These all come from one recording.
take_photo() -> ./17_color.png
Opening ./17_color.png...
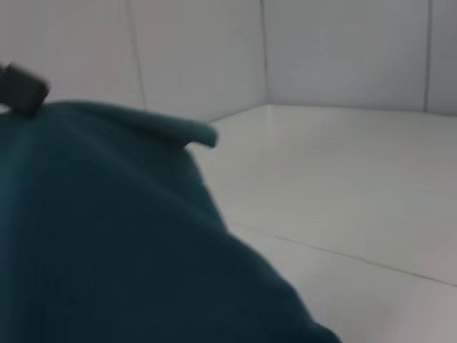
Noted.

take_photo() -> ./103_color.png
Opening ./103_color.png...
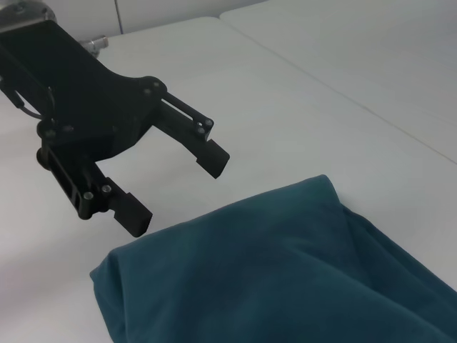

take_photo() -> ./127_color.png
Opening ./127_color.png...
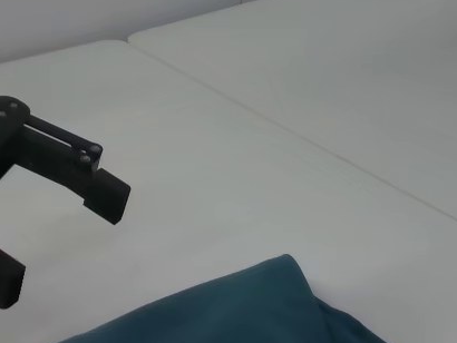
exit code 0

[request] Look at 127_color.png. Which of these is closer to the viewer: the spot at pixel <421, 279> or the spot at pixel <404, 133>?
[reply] The spot at pixel <421, 279>
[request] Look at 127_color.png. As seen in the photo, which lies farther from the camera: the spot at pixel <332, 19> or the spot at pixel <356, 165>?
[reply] The spot at pixel <332, 19>
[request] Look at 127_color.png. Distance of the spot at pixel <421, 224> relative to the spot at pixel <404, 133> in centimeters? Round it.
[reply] 15 centimeters
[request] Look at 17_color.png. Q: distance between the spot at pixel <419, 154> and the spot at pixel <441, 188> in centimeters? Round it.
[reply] 14 centimeters
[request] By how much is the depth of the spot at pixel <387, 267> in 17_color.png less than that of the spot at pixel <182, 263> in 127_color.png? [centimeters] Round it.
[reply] 8 centimeters
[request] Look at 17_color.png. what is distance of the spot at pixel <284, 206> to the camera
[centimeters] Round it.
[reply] 51 centimeters
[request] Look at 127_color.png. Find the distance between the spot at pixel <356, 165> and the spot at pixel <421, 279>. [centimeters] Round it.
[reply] 15 centimeters
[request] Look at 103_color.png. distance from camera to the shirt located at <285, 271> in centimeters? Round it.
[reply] 28 centimeters
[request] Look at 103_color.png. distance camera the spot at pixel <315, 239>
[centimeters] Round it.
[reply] 31 centimeters
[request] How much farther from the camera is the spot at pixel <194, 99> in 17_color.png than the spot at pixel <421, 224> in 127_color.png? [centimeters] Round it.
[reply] 47 centimeters
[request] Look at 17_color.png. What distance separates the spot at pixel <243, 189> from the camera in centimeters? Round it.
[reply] 57 centimeters
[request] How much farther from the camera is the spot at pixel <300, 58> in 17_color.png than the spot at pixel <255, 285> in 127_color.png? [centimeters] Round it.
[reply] 69 centimeters
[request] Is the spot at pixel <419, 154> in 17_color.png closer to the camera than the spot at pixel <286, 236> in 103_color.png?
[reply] No
